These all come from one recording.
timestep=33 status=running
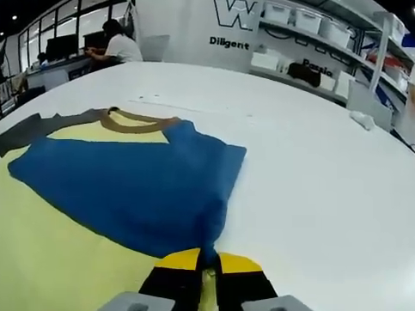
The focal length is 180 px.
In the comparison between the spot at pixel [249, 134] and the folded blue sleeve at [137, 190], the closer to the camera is the folded blue sleeve at [137, 190].
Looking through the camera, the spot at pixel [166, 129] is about 9 inches away.
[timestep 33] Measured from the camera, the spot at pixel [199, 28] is 79 inches away.
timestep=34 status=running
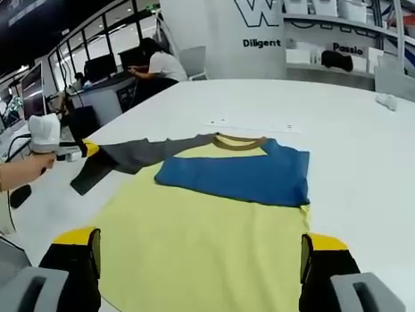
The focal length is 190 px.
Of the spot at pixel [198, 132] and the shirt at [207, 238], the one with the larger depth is the spot at pixel [198, 132].
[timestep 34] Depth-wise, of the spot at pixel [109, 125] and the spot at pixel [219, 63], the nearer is the spot at pixel [109, 125].
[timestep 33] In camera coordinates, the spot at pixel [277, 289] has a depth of 4 inches.
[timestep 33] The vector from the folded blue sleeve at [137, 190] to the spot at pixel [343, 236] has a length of 8 inches.
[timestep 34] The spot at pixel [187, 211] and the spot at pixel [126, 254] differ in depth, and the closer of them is the spot at pixel [126, 254].
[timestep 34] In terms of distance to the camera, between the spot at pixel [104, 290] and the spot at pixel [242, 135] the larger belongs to the spot at pixel [242, 135].
